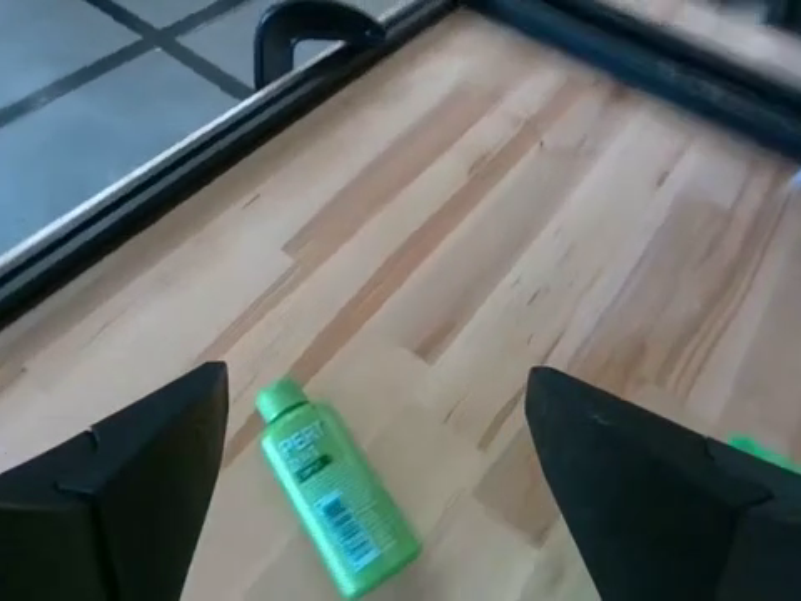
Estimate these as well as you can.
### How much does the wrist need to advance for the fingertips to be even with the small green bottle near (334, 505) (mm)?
90 millimetres

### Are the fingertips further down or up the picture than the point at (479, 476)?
up

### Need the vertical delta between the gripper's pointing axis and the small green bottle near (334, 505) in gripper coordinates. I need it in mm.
103 millimetres down

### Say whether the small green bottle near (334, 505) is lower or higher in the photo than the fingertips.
lower

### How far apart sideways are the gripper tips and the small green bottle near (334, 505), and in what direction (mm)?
9 millimetres to the left

